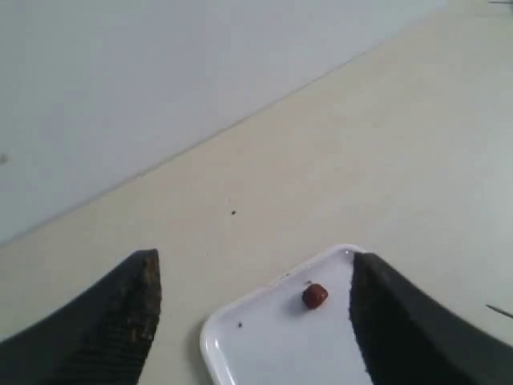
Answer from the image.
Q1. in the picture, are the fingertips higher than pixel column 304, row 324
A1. yes

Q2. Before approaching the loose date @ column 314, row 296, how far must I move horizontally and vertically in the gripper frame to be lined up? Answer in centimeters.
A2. right 6 centimeters, down 17 centimeters

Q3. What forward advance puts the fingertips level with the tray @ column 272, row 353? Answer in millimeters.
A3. about 188 millimeters

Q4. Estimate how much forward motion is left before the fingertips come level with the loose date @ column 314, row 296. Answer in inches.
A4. about 8 inches

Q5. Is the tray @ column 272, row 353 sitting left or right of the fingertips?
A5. right

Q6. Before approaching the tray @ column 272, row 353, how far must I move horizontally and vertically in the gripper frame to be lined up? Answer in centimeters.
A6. right 1 centimeter, down 21 centimeters

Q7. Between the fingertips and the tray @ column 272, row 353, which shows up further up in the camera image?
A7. the fingertips

